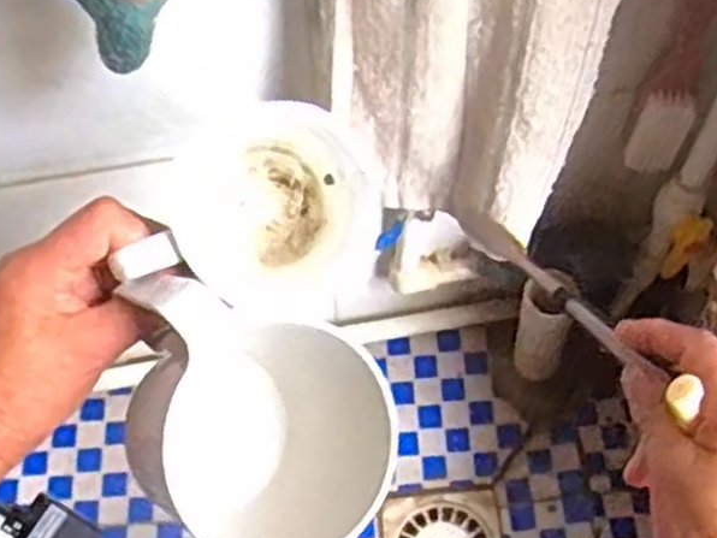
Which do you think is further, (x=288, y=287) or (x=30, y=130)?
(x=288, y=287)

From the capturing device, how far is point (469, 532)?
33.85 inches

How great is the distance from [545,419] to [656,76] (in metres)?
0.36

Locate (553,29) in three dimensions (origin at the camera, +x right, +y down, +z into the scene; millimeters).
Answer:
(106, -129, 510)

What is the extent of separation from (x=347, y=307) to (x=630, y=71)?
356 millimetres

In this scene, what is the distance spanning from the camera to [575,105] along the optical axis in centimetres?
56.0

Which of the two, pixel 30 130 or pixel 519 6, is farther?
pixel 30 130

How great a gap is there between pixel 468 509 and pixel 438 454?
0.196 ft

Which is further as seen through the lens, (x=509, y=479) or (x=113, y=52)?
(x=509, y=479)

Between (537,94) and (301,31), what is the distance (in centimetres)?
14.6

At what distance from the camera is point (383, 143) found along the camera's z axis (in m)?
0.65

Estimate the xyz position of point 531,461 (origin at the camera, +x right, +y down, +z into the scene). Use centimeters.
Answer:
(16.5, 18.4, 88.0)

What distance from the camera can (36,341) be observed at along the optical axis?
1.252 ft

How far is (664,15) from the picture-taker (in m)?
0.63

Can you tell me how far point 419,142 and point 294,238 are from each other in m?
0.19

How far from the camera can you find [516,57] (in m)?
0.53

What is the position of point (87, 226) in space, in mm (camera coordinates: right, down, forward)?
(-109, -17, 383)

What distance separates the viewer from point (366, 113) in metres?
0.62

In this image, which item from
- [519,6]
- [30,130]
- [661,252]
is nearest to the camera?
[519,6]

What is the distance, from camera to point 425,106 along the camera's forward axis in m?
0.59

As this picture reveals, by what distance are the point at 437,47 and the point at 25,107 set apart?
263mm

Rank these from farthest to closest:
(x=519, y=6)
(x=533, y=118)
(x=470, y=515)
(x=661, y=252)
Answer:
(x=470, y=515)
(x=661, y=252)
(x=533, y=118)
(x=519, y=6)

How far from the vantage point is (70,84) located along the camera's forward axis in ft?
1.93
